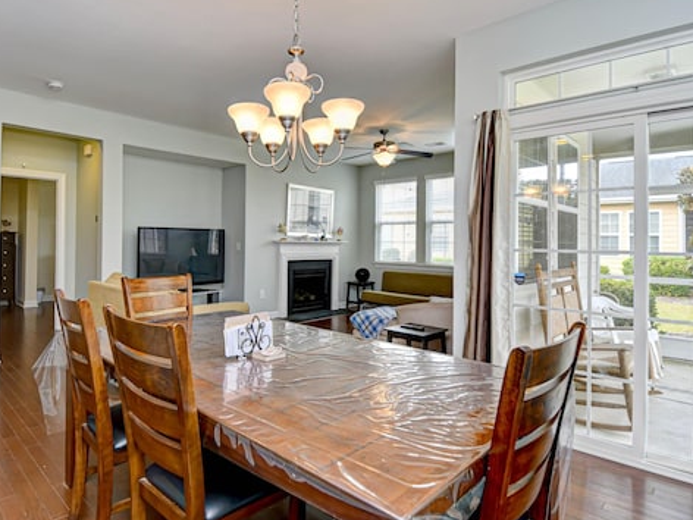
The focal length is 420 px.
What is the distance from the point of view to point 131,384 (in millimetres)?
1298

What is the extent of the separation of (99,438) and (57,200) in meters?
5.48

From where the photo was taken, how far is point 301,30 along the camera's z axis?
298 centimetres

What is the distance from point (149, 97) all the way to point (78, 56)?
1034mm

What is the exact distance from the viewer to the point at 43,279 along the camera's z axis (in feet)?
24.6

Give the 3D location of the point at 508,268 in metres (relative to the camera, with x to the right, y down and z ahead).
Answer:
(1.08, 0.05, 2.94)

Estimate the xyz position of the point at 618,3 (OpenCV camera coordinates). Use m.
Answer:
(1.57, -1.49, 2.52)

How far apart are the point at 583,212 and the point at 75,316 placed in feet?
9.37

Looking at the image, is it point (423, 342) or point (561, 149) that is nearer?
point (561, 149)

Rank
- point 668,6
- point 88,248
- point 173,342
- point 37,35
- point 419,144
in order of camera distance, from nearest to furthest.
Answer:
point 173,342
point 668,6
point 37,35
point 88,248
point 419,144

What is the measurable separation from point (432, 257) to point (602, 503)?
5.54 meters

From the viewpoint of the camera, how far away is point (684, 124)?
2.47 metres

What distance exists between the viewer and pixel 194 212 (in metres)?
6.64

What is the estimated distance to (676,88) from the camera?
2391 mm

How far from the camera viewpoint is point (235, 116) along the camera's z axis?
7.32 feet

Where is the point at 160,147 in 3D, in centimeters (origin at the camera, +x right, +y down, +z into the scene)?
(-247, -149, 541)

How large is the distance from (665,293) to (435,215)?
16.8ft

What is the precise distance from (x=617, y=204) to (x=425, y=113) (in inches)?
112

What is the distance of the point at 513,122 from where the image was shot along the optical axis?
2.94 m

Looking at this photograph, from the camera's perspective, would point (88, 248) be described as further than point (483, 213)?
Yes

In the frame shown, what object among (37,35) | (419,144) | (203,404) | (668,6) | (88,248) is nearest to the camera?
(203,404)

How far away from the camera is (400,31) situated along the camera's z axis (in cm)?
306

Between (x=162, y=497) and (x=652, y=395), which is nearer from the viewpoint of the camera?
(x=162, y=497)
